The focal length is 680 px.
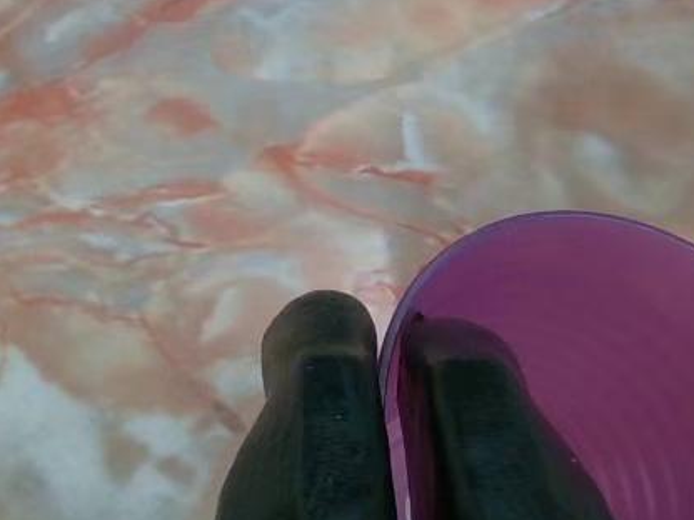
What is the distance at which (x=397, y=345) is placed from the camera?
97 millimetres

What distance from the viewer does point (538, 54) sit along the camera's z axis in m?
0.313

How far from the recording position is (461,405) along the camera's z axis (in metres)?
0.070

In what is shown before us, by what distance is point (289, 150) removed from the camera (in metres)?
0.262

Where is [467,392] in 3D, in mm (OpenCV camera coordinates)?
(13, 14, 72)

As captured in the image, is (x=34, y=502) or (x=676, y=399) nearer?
(x=676, y=399)

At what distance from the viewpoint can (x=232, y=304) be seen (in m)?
0.218

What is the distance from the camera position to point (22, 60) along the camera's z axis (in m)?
0.279

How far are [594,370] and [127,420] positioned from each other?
0.128 metres

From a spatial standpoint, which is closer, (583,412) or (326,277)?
(583,412)

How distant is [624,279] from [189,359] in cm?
13.2

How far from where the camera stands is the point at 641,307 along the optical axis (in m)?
0.120

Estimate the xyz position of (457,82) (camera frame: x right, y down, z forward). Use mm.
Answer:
(47, -77, 296)

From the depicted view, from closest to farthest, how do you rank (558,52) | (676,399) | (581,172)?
(676,399)
(581,172)
(558,52)

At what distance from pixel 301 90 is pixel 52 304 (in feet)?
0.439

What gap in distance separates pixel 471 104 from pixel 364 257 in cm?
9.6

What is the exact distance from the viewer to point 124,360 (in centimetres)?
20.2

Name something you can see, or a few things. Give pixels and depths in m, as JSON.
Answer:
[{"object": "purple cup", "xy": [649, 394], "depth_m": 0.127}]
